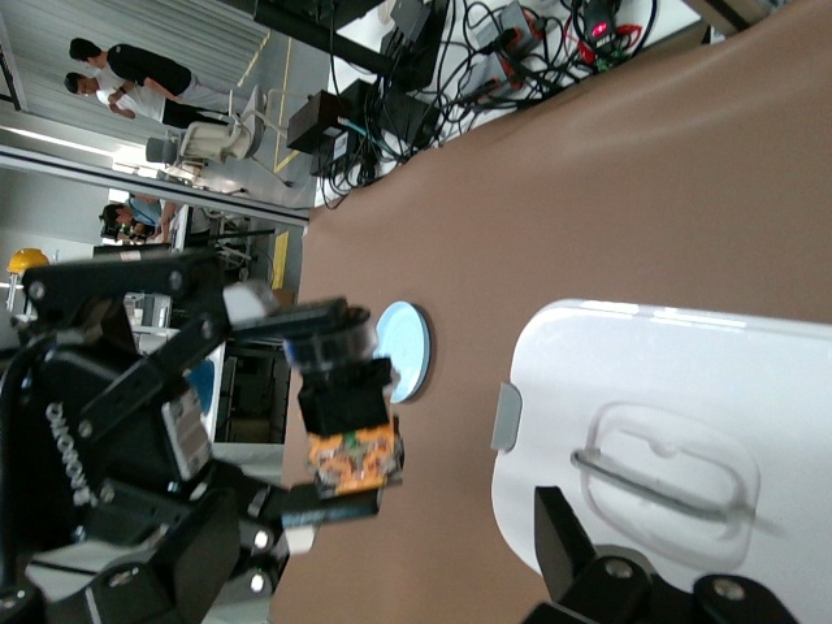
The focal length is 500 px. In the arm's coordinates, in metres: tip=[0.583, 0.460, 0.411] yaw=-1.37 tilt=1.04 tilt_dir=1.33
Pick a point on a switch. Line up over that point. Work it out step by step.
Switch: pixel (349, 436)
Where the gripper would land: (757, 468)
Gap right in the picture: about -0.002 m
Gap up in the picture: about 0.020 m
Picture right, in the arm's axes = (cos(yaw), sin(yaw)) = (cos(-1.37), sin(-1.37)) = (0.199, -0.980)
Picture up, in the arm's axes = (-sin(yaw), cos(yaw)) = (0.980, 0.199)
Move = gap right * picture right + gap up * picture up = -0.002 * (0.199, -0.980) + 0.020 * (0.980, 0.199) = (0.019, 0.006) m
Goal = tip + move = (0.583, 0.460) + (0.019, 0.006) = (0.602, 0.466) m
Distance to move = sqrt(0.019^2 + 0.006^2) = 0.01992 m
Already lined up (within 0.02 m)? 0.01992 < 0.02, so yes
